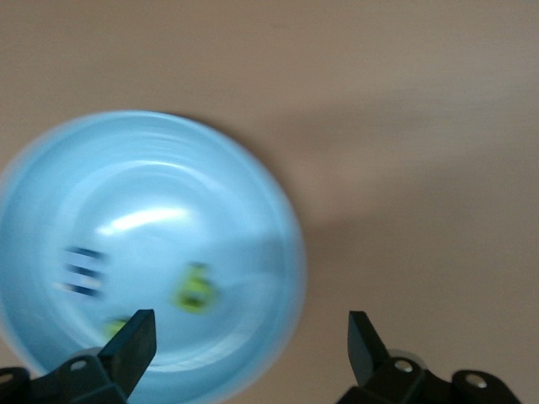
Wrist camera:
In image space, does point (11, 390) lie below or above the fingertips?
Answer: below
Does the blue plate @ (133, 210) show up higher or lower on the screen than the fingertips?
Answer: higher
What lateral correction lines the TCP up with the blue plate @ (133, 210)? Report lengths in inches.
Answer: left: 3.4in
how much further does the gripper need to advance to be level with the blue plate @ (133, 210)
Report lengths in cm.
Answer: 6.5cm
